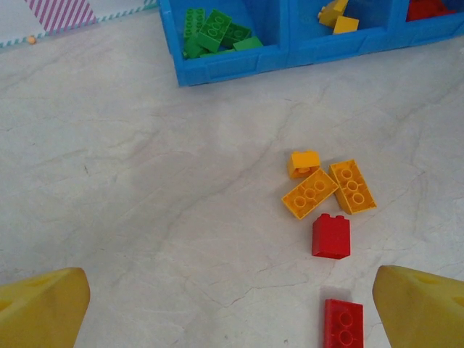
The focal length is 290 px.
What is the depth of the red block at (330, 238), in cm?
30.4
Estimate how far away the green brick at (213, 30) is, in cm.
39.9
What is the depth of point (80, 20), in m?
0.490
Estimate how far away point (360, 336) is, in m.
0.267
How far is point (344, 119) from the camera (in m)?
0.394
